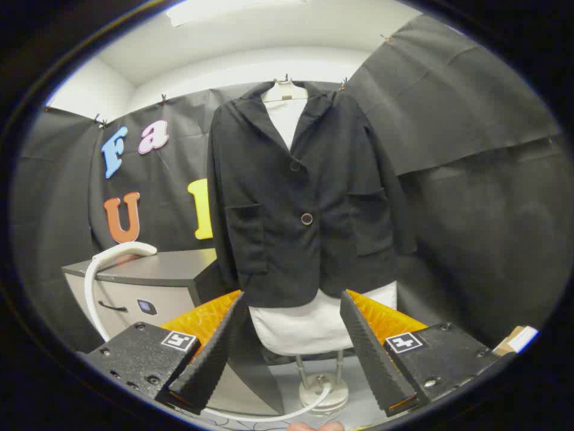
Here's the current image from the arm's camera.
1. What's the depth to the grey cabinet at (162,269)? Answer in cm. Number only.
31.8
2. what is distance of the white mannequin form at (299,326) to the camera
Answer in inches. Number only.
12.7
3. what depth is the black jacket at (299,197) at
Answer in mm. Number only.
365
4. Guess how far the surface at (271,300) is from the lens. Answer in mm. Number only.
333
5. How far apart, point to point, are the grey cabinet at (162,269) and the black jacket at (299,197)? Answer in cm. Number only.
32.8
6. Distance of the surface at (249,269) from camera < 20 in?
Yes.
